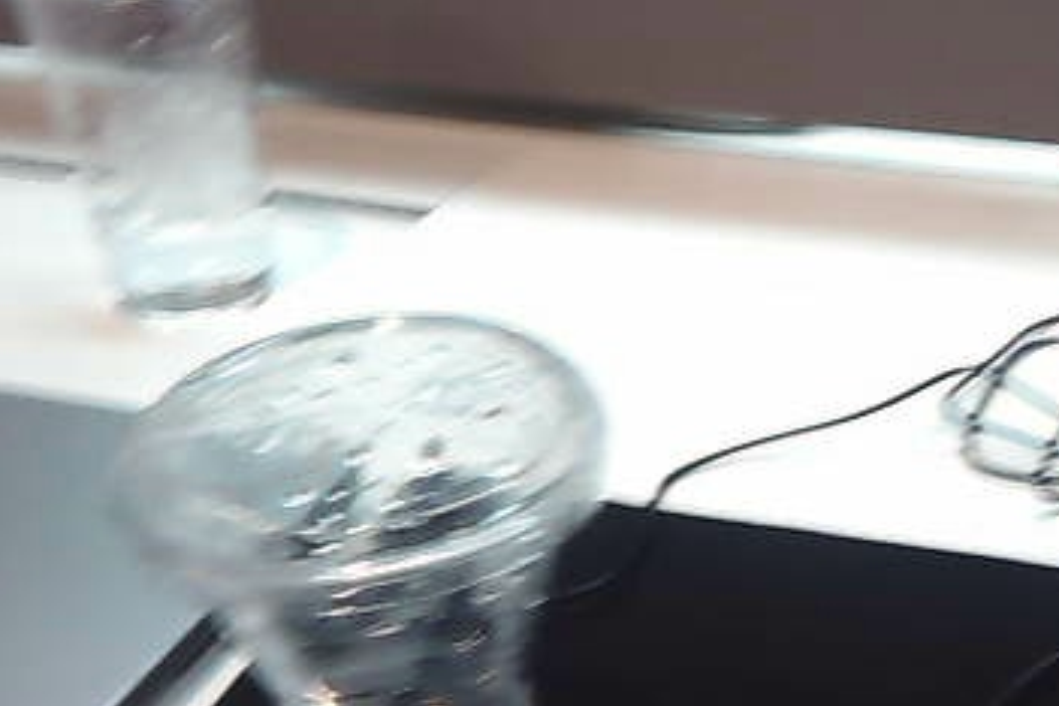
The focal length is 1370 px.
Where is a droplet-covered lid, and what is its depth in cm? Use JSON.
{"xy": [372, 451], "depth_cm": 25.9}
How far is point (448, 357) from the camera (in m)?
0.288
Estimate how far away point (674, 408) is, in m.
0.518
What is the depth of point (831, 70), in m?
0.712
